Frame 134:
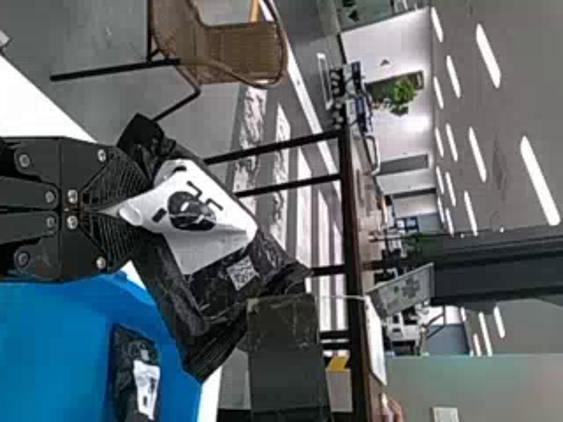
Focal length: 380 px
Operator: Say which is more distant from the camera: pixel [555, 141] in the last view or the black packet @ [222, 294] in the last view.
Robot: Pixel [555, 141] in the last view, by depth.
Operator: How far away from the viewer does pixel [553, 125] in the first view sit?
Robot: Close to 3.96 meters.
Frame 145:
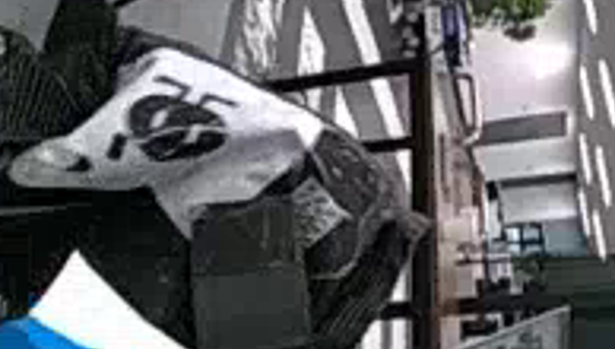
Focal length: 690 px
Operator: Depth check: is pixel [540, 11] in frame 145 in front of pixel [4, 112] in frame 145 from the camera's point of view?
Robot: No
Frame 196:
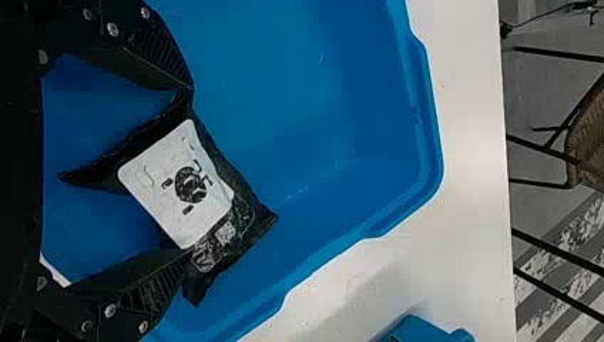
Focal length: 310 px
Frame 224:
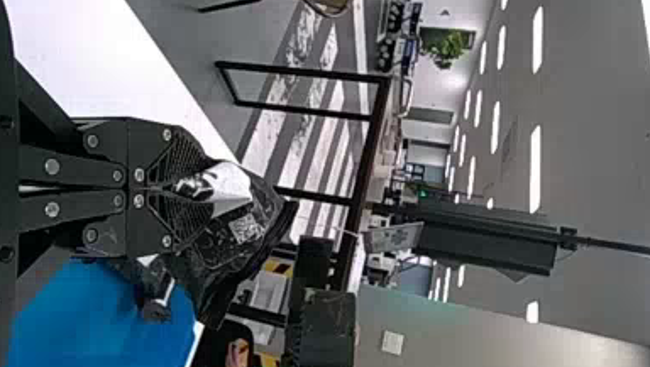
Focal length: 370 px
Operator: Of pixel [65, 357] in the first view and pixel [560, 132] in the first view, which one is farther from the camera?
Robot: Pixel [560, 132] in the first view is farther.
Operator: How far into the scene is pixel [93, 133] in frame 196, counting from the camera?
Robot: It's about 0.18 meters away.
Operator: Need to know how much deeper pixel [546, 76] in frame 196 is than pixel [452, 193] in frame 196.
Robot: 1.29 meters behind.
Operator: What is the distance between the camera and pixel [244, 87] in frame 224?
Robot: Roughly 2.37 meters from the viewpoint.
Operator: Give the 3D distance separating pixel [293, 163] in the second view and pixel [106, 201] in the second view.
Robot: Around 0.05 meters.
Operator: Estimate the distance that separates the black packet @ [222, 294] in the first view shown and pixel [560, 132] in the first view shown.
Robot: My estimate is 4.61 meters.
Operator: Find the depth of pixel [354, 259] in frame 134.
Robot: 1.34 meters or so.
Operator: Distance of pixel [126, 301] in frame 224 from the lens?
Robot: Close to 0.54 meters.
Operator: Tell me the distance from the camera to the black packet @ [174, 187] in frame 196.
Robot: The depth is 0.18 meters.
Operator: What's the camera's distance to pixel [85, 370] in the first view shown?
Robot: Close to 0.43 meters.
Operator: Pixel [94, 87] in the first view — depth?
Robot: Looks like 1.55 meters.
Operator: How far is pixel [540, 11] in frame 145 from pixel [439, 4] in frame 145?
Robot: It comes to 1.49 meters.
